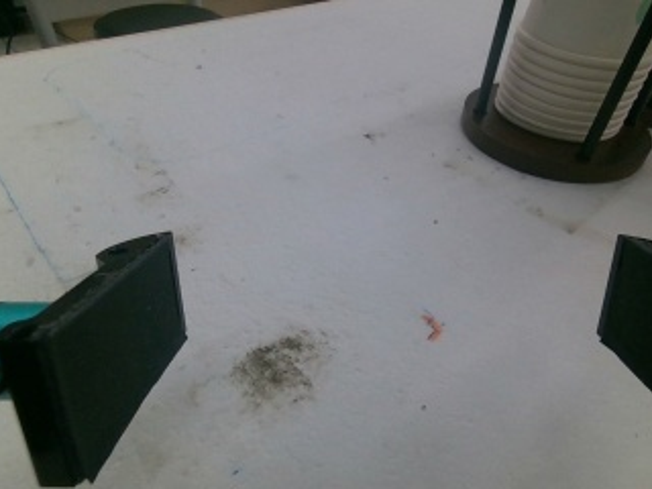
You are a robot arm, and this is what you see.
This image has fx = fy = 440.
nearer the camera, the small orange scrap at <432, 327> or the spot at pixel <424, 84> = the small orange scrap at <432, 327>
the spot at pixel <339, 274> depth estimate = 17.2 cm
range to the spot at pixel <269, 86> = 30.9 cm
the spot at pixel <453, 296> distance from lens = 16.3 cm
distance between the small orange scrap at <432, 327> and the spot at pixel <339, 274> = 4.1 cm
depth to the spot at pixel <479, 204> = 20.8 cm
